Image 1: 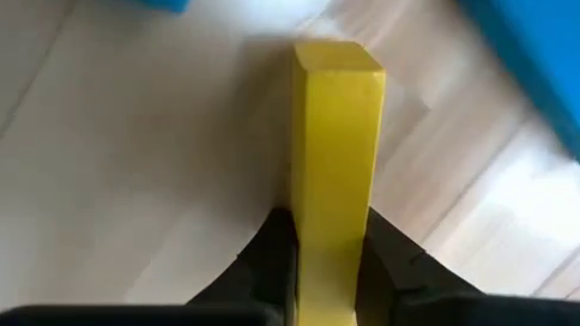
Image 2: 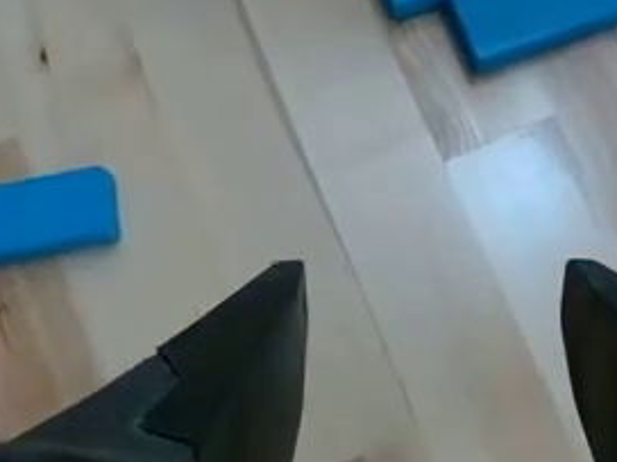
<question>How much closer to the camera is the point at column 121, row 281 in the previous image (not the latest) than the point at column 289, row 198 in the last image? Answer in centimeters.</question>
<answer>15.7</answer>
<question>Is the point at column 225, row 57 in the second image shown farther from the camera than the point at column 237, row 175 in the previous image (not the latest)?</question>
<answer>Yes.</answer>
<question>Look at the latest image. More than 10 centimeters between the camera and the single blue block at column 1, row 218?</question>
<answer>Yes.</answer>
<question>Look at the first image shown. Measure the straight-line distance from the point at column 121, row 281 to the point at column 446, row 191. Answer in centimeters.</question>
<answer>10.3</answer>
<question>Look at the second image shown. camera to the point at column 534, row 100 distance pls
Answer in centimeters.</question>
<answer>25.5</answer>
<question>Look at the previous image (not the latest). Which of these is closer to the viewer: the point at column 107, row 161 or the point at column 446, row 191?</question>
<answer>point at column 107, row 161</answer>
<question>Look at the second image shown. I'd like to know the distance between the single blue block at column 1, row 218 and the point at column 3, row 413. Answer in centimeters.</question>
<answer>6.6</answer>
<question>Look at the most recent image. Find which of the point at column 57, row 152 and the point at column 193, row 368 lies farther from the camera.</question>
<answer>point at column 57, row 152</answer>
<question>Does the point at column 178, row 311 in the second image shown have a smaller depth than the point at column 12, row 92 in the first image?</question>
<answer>No.</answer>
